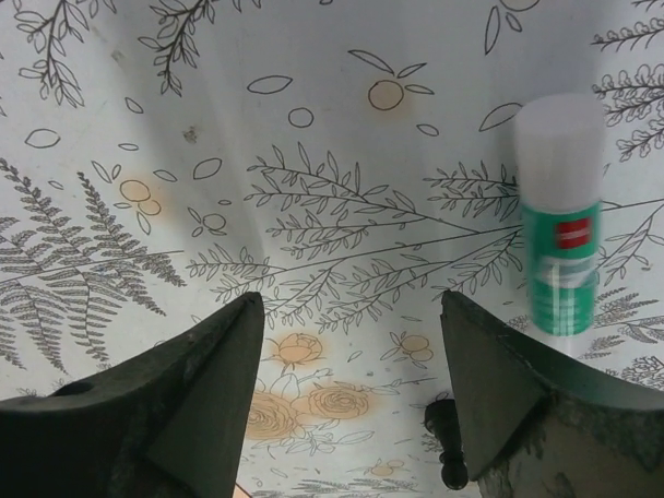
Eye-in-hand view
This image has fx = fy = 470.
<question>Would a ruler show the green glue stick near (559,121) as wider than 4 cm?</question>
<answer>no</answer>
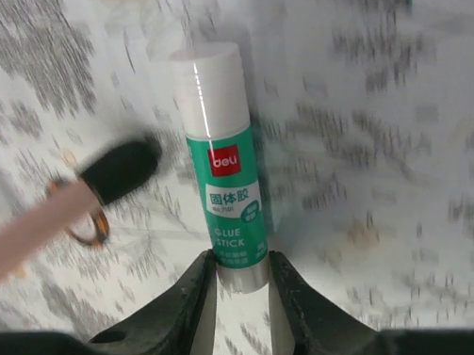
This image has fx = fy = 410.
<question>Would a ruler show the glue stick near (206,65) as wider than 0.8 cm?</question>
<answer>yes</answer>
